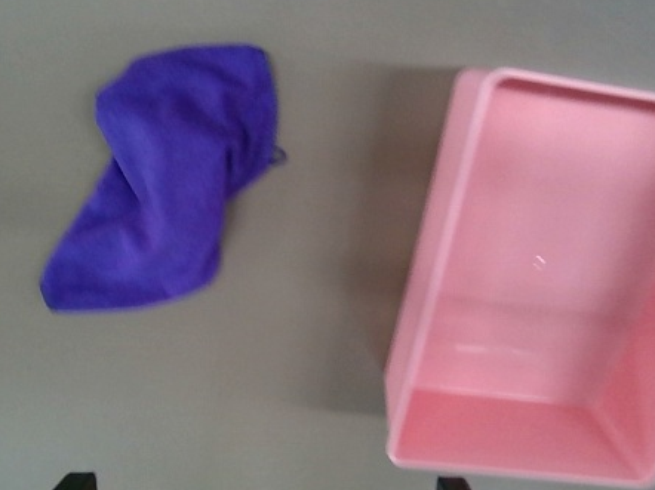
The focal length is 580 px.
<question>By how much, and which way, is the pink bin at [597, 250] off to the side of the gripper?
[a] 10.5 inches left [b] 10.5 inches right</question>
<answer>[b]</answer>
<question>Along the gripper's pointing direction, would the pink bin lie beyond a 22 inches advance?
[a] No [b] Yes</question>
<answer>[a]</answer>
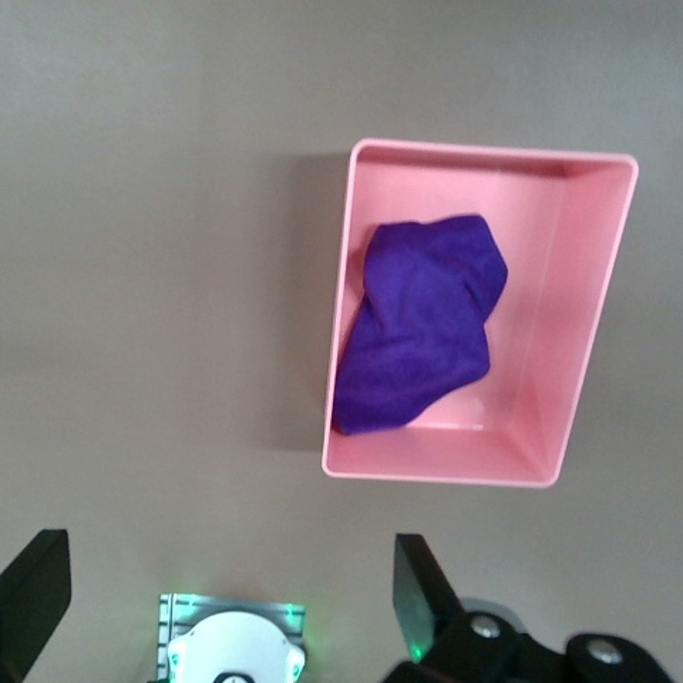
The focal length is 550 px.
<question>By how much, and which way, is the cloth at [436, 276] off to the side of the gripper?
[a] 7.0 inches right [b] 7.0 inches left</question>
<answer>[a]</answer>
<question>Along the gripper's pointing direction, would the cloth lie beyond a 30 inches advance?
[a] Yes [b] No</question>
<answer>[b]</answer>
